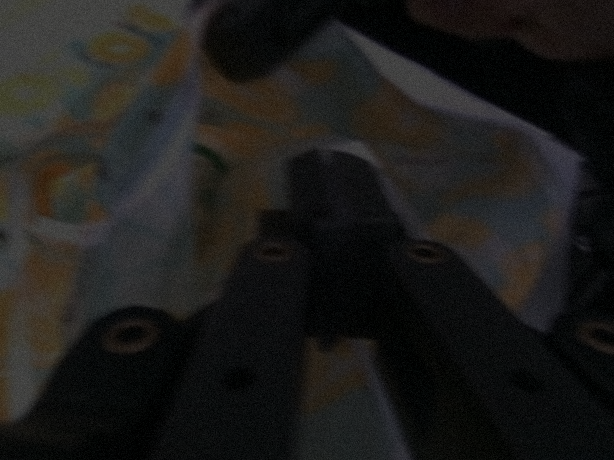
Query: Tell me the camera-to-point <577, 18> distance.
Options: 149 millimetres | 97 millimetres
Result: 149 millimetres
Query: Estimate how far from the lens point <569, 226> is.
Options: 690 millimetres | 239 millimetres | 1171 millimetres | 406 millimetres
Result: 406 millimetres
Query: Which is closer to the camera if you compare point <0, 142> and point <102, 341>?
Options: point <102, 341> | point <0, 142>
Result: point <102, 341>
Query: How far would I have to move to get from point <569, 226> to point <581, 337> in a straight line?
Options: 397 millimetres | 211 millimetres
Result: 397 millimetres
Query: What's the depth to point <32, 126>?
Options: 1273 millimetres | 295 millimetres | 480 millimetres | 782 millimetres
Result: 295 millimetres
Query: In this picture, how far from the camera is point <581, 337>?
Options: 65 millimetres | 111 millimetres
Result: 65 millimetres
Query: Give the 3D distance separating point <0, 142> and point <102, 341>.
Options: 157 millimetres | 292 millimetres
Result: 292 millimetres
